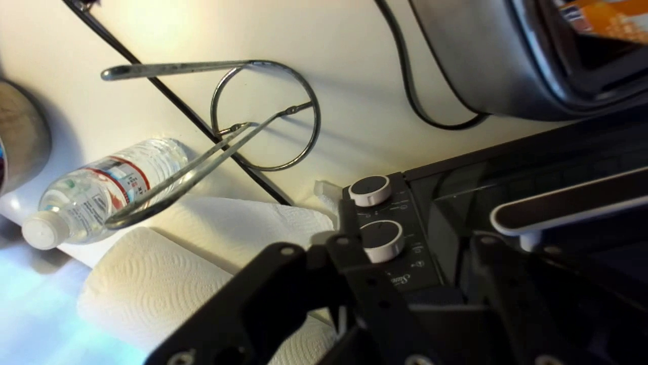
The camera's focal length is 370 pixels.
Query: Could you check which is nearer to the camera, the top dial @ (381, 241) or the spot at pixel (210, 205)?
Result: top dial @ (381, 241)
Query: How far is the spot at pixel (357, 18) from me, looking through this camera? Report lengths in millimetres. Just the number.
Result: 379
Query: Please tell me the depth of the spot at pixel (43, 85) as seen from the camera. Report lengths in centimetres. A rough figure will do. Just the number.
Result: 44
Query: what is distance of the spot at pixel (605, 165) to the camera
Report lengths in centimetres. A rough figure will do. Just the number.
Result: 33
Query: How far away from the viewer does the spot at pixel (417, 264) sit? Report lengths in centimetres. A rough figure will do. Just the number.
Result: 28
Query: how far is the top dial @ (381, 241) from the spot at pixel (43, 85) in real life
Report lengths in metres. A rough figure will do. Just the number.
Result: 0.44
